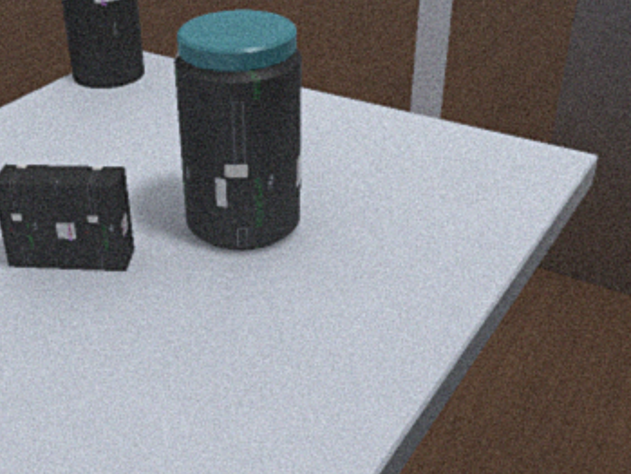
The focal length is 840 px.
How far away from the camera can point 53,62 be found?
107.94 inches

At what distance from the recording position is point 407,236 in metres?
0.615

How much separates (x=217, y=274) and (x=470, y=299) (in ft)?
0.546

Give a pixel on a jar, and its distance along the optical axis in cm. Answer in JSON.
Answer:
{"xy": [239, 127], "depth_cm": 53.6}

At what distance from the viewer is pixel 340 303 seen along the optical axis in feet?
1.798

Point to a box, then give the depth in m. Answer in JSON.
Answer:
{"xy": [64, 216], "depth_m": 0.546}

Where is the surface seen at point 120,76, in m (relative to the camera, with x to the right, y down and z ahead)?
(-0.197, -0.163, 0.832)

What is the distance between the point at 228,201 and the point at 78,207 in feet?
0.330

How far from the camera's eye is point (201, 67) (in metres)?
0.524

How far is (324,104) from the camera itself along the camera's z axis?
31.66 inches

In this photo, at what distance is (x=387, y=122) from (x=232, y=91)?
0.905 feet

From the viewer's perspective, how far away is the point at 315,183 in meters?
0.677

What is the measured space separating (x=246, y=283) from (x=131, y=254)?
0.087m

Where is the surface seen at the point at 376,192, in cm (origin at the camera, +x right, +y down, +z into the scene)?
(4.7, -3.5, 66.6)

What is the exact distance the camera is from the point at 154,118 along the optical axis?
776mm

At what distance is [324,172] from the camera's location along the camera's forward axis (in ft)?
2.270
